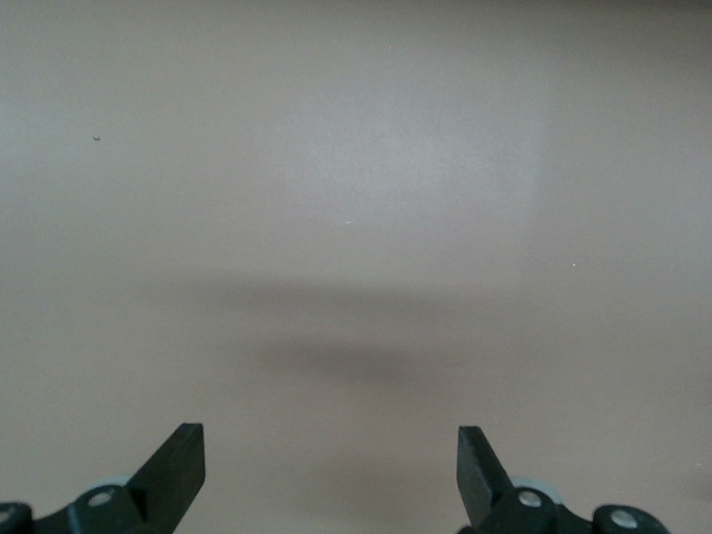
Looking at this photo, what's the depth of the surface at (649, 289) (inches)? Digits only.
20.2
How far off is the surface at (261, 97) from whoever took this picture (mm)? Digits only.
491
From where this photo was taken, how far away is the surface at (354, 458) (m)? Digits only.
0.551
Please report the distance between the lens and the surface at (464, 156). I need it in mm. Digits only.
495
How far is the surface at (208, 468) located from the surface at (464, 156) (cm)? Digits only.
50.5
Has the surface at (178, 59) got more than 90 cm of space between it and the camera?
no
